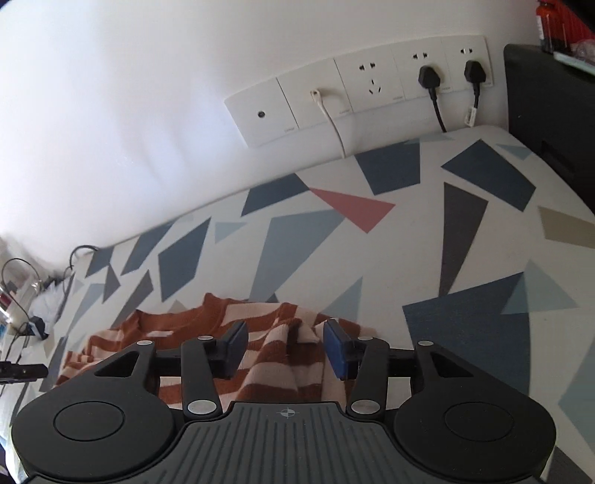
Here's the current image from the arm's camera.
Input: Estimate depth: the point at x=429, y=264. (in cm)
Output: From where the picture was taken, the point at x=429, y=264 is about 22.8 centimeters away.
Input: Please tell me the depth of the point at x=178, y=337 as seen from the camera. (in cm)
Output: The z-distance from the camera to the point at x=178, y=337 is 28.0 centimeters.
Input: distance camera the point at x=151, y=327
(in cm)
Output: In camera coordinates, the point at x=151, y=327 has a depth of 31.7 centimeters.
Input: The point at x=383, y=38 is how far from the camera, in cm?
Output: The point at x=383, y=38 has a depth from the camera of 27.9 centimeters.
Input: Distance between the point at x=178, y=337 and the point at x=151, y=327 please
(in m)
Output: From the point at x=178, y=337 to the point at x=151, y=327 it is 0.065 meters.
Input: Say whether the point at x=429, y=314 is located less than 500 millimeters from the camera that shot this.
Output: yes
